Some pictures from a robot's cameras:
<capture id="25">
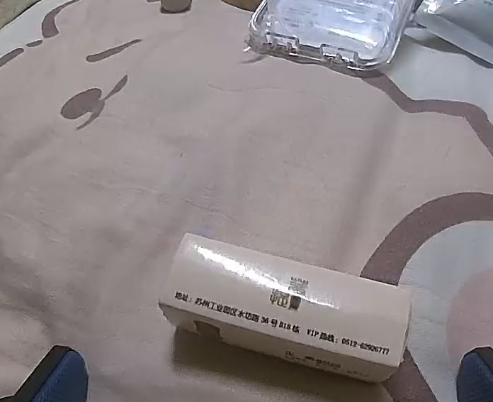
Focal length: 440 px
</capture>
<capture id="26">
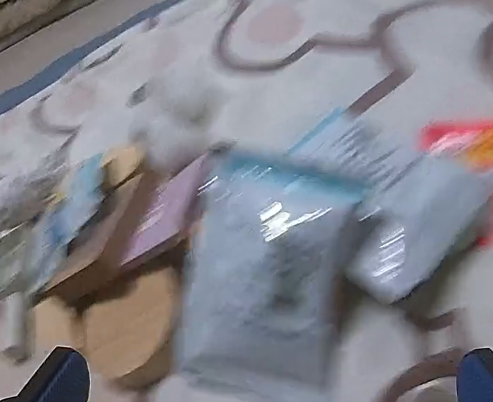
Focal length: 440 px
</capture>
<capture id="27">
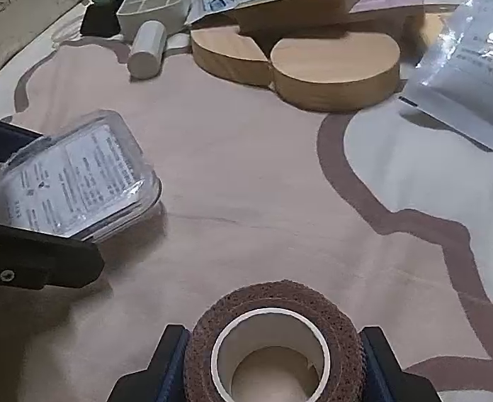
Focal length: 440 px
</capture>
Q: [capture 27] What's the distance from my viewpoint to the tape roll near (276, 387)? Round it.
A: From the lens, the tape roll near (276, 387) is about 12 cm away.
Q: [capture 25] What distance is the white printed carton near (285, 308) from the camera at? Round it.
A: The white printed carton near (285, 308) has a depth from the camera of 9 cm.
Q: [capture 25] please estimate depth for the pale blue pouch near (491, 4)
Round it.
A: Relative to the camera, the pale blue pouch near (491, 4) sits at a depth of 19 cm.
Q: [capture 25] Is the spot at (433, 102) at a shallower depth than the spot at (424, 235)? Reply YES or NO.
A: NO
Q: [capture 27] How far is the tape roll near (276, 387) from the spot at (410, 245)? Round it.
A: A string stretched from the tape roll near (276, 387) to the spot at (410, 245) would measure 7 cm.
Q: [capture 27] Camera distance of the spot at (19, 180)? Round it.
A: The spot at (19, 180) has a depth from the camera of 18 cm.
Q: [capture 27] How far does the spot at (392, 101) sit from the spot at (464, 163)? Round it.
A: The actual distance between the spot at (464, 163) and the spot at (392, 101) is close to 5 cm.
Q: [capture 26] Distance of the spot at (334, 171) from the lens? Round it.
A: In camera coordinates, the spot at (334, 171) has a depth of 16 cm.
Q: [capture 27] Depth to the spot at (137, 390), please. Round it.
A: From where the picture was taken, the spot at (137, 390) is about 9 cm away.
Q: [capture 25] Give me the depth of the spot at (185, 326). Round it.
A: The spot at (185, 326) appears at a camera distance of 10 cm.
